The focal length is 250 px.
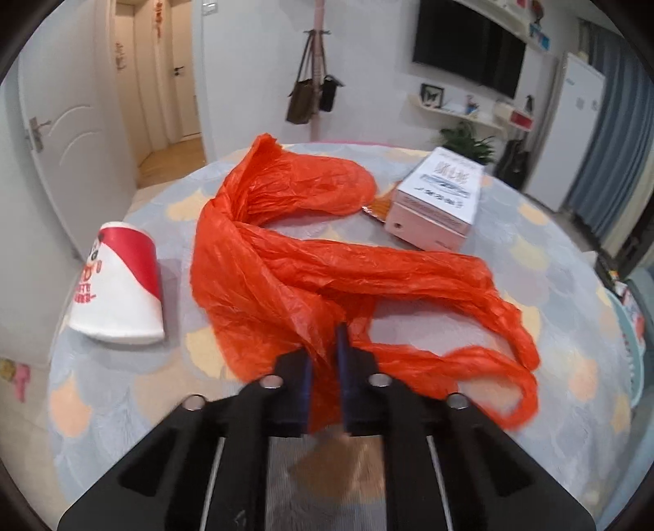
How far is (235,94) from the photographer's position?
115.9 cm

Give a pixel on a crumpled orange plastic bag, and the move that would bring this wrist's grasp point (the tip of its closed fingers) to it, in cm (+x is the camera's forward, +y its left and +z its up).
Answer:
(311, 253), offset (-0.1, 0.8, 4.3)

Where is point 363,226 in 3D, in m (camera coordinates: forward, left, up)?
(0.200, -0.029, 0.035)

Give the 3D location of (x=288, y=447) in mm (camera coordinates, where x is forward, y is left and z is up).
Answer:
(98, 19, -86)

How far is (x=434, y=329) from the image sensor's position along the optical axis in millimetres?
144

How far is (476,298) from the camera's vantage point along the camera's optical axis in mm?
138

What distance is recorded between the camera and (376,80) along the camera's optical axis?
123.2cm

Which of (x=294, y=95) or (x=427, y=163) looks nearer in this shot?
(x=427, y=163)

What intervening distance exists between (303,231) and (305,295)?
0.296ft

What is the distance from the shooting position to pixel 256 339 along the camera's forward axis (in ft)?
0.407

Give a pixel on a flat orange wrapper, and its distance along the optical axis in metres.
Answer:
(378, 206), 0.211 metres

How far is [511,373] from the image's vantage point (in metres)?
0.114

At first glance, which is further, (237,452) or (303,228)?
(303,228)

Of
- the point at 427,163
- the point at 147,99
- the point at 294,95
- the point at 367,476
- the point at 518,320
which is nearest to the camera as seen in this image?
the point at 367,476

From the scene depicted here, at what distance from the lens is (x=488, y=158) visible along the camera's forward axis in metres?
1.499

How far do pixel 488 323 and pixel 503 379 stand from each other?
4.0cm

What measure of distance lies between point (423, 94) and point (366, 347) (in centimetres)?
183.6

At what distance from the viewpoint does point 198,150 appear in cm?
207.5

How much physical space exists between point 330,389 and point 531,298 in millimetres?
182
